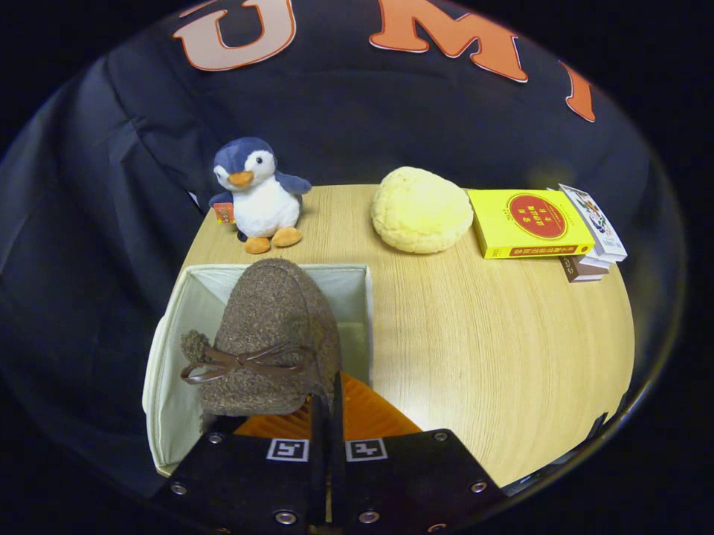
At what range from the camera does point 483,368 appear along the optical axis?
30.5cm

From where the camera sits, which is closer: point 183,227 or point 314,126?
point 314,126

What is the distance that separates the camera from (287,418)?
86mm

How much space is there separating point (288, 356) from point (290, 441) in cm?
5.8

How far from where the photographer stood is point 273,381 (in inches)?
3.94

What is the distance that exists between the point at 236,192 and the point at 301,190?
111 mm

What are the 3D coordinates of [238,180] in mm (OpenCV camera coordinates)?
(-174, -153, 315)

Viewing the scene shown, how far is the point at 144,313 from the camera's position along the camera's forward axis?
0.600 metres

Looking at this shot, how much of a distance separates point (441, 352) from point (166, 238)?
862mm

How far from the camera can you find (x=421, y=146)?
51.7 cm

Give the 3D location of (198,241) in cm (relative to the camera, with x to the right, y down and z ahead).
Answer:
(-35.0, -7.2, 46.1)

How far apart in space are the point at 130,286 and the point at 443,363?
90.1 cm

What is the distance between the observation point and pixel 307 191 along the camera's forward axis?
38.6cm

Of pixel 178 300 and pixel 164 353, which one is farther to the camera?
pixel 178 300

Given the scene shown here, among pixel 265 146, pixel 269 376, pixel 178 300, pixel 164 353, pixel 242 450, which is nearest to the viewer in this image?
pixel 242 450

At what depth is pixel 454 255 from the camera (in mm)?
426

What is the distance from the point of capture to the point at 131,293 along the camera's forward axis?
1.789 feet

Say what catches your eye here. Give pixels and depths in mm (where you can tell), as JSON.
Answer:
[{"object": "dark bow", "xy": [240, 362]}, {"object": "pale fabric storage box", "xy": [173, 357], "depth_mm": 177}, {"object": "brown fuzzy shoe", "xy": [270, 334]}, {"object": "plush penguin", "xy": [259, 195], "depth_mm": 361}, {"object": "yellow book", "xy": [529, 221], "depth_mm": 395}, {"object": "wooden table", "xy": [500, 350], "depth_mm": 320}]
